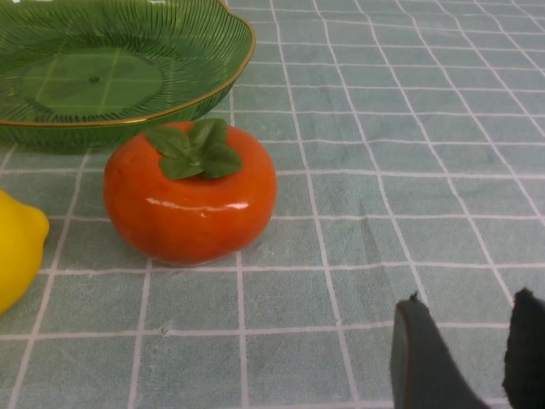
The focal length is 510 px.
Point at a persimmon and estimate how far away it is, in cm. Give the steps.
Position in the image: (191, 183)
Opposite edges: (108, 215), (274, 169)
Size in the image = √((274 − 108)² + (215 − 169)²) = 172 px
Physical size ≈ 8.6 cm
Depth = focal length × physical size ÷ size in the image = 510 × 8.6 ÷ 172 = 25.5 cm
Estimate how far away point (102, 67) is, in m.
0.425
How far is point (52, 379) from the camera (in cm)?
22.4
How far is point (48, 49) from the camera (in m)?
0.438
